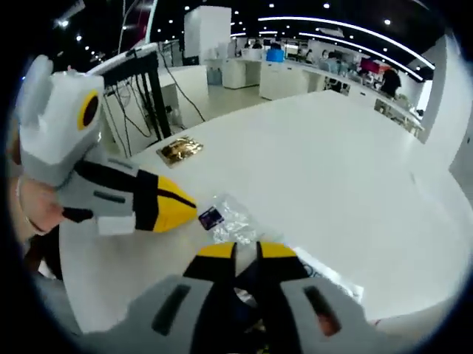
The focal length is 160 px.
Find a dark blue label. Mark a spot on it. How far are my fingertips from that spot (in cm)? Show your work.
Where the fingertips would meet: at (257, 236), depth ≈ 12.8 cm
Dark blue label: at (211, 217), depth ≈ 15.1 cm
Ahead = object depth − fingertip depth = 15.1 − 12.8 = 2.3 cm
Right of the fingertips ≈ -4.6 cm
Down from the fingertips ≈ -1.0 cm
Total distance = √(ahead² + right² + down²) = √(2.3² + (-4.6)² + (-1.0)²) = 5.2 cm
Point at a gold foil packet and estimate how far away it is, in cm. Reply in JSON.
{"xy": [181, 150], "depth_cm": 23.5}
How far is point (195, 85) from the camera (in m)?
1.53
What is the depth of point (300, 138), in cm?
26.7
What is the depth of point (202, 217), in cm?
15.0
